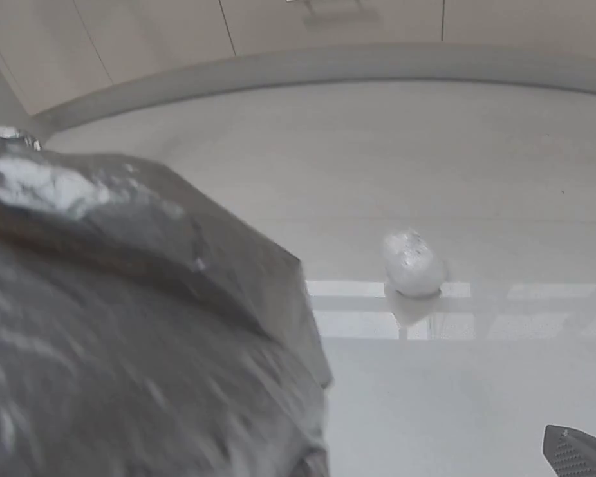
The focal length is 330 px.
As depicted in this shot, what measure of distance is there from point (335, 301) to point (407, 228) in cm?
14.7

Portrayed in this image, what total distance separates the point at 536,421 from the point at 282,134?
0.641 m

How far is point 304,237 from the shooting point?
0.481 meters

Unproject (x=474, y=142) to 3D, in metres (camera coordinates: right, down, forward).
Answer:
(0.309, -0.180, 0.535)

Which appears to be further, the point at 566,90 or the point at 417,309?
the point at 566,90

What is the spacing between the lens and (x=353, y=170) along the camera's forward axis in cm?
55.1

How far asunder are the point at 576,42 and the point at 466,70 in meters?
0.255

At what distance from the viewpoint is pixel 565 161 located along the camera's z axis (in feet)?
1.504

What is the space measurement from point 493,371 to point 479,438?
7.4 centimetres

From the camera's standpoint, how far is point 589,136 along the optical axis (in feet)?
1.605

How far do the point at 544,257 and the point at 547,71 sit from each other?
53.8cm

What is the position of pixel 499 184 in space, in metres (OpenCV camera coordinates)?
(0.310, -0.091, 0.458)

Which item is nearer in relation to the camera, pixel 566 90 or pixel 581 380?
pixel 581 380

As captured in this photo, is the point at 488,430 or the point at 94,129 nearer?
the point at 488,430

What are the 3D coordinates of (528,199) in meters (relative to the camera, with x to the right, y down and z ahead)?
(0.345, -0.066, 0.426)

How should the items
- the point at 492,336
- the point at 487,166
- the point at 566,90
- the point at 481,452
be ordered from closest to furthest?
the point at 481,452 < the point at 492,336 < the point at 487,166 < the point at 566,90

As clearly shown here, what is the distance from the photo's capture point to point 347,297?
401 mm

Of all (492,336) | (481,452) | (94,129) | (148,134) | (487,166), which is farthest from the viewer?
(94,129)

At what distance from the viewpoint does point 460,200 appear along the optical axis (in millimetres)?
455

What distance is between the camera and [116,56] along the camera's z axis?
30.53 inches

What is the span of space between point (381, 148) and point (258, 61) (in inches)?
16.55

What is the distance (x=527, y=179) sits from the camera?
1.479ft

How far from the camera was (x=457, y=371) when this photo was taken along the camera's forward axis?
1.006 ft
